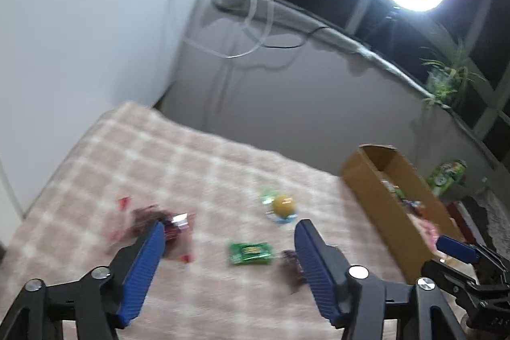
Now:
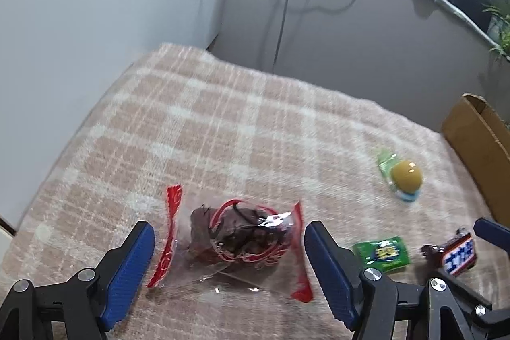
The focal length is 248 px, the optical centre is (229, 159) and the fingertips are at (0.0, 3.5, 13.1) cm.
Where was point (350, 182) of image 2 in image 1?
[237, 206]
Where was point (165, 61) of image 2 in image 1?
[125, 116]
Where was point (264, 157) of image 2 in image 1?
[180, 186]
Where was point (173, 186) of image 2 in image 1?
[125, 197]
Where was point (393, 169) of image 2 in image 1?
[273, 201]
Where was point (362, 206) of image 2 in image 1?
[242, 221]
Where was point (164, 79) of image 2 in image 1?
[123, 130]
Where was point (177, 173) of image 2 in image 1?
[127, 190]
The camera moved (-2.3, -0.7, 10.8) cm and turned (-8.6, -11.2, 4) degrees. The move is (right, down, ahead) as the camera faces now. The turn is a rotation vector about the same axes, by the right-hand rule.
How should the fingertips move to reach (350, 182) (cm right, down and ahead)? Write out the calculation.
Same point in image 1: (237, 206)
Lens distortion: too large to triangulate
Depth ≈ 16.0 cm
Right of the camera ≈ 8.6 cm
Down from the camera ≈ 1.6 cm
Offset = (right, down, depth) - fingertips = (8.6, 1.6, 16.0) - (0.0, 3.5, 13.1) = (8.6, -1.9, 2.9) cm
If I closed now, would that point be between the fingertips? no
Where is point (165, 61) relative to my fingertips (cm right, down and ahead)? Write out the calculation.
Same point in image 1: (125, 116)
Lens distortion: too large to triangulate
Depth ≈ 21.1 cm
Right of the camera ≈ -6.0 cm
Down from the camera ≈ -9.0 cm
Offset = (right, down, depth) - fingertips = (-6.0, -9.0, 21.1) - (0.0, 3.5, 13.1) = (-6.0, -12.5, 8.0) cm
If I closed now, would that point be between the fingertips? no
